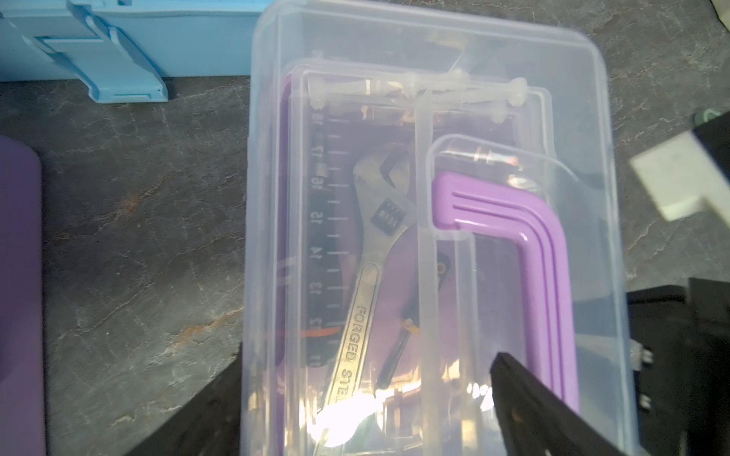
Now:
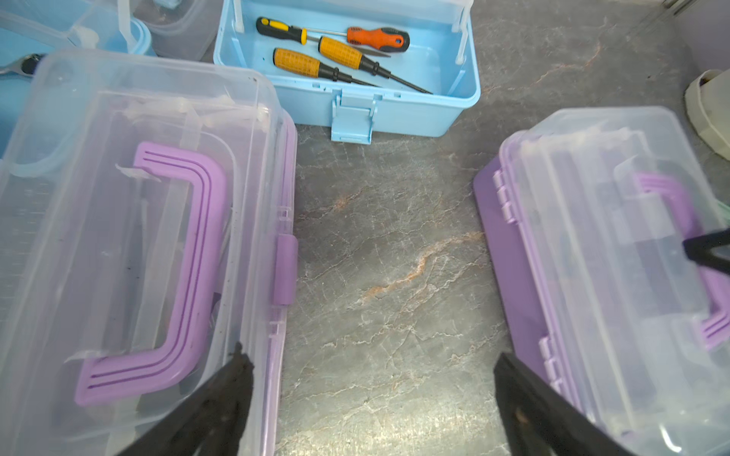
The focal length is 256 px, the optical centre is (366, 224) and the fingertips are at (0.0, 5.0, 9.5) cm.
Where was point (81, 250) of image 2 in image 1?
out of view
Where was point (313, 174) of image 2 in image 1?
[77, 163]
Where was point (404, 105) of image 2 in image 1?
[161, 22]
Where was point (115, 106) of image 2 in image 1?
out of view
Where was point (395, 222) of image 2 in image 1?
[221, 223]
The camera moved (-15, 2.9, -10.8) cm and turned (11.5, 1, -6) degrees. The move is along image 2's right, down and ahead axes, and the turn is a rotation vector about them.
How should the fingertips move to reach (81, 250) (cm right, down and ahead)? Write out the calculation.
In image 1: out of view, so can't triangulate
Depth ≈ 13.1 cm
Right of the camera ≈ -14.7 cm
Down from the camera ≈ 1.2 cm
From the fingertips = (right, down, depth) - fingertips = (-14.7, 1.2, 13.1) - (0.0, 5.0, 9.5) = (-14.7, -3.8, 3.6) cm
Would closing now pinch that exact spot? no
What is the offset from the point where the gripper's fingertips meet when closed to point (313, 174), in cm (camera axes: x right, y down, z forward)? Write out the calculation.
In image 1: (77, 163)
Lens distortion: small
Corrected for the turn = (77, 163) rotated by (-11.5, -1, 6) degrees = (83, 186)
Shift in x = 83 - 313 = -230 px
Pixels from centre = 83 - 366 = -283 px
Depth = (focal length · move right - pixels from centre · move ahead) / shift = (256 · (-15) - (-283) · (-10.8)) / (-230) = (-3840 - 3056.4) / (-230) = -6896.4 / (-230) = 30.0 cm
Right of the camera ≈ -6.3 cm
Down from the camera ≈ -5.6 cm
From the fingertips = (right, down, depth) - fingertips = (-6.3, -5.6, 30.0) - (0.0, 5.0, 9.5) = (-6.3, -10.6, 20.5) cm
Would closing now pinch that exact spot? no
